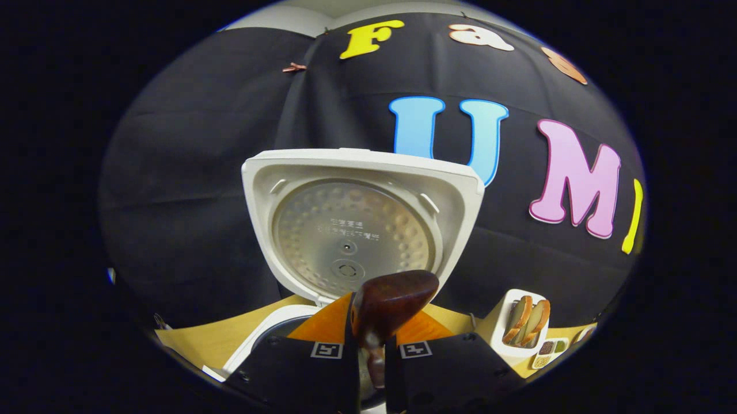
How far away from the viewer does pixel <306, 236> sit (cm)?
20.5 centimetres.
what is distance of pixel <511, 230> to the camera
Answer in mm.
381 millimetres.
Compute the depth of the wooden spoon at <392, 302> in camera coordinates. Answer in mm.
63 millimetres.
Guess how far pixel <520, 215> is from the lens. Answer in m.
0.363 metres.
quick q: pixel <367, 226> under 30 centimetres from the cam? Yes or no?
Yes.
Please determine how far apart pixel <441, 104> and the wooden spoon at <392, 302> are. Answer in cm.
51.8 centimetres.
